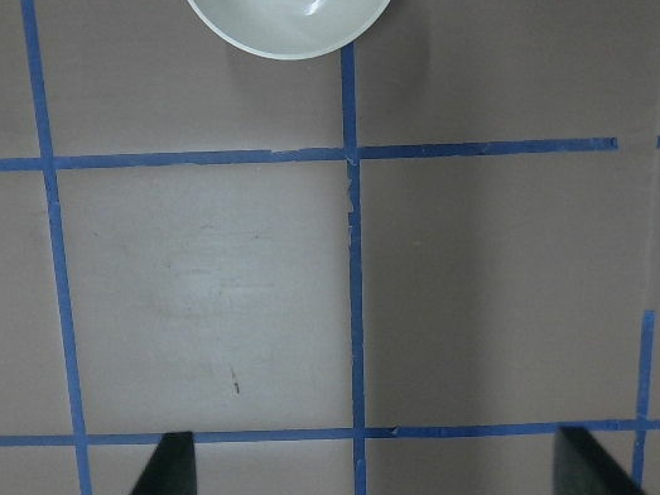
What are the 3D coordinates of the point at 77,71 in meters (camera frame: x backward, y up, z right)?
(-0.441, 0.134, -0.192)

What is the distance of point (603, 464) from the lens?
125mm

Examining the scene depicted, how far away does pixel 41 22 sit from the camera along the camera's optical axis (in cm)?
43.3

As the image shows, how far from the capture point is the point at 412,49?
0.44 m

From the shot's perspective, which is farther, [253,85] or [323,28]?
[253,85]

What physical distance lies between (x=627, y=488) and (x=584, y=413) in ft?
1.39

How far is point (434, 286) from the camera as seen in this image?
47.5cm

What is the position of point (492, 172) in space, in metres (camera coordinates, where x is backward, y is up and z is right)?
(-0.456, 0.059, 0.127)

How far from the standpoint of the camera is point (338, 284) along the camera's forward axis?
47.5cm

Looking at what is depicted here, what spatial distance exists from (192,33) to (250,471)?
1.192 ft

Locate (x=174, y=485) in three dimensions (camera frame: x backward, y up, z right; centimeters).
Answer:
(-12.8, -5.1, -3.4)

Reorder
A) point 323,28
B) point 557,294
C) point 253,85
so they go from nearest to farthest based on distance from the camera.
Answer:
point 323,28 < point 253,85 < point 557,294

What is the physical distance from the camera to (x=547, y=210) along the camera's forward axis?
18.20 inches

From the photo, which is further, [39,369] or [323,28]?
[39,369]

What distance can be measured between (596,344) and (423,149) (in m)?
0.22

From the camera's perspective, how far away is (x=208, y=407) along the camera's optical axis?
49.7 cm

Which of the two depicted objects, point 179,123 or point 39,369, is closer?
point 179,123

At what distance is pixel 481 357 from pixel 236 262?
0.22 metres

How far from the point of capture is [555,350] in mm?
486

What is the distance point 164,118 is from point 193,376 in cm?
21.3

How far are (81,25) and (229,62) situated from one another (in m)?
0.11

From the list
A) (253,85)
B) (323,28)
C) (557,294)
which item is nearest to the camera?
(323,28)

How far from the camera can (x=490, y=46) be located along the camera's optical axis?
0.44 m
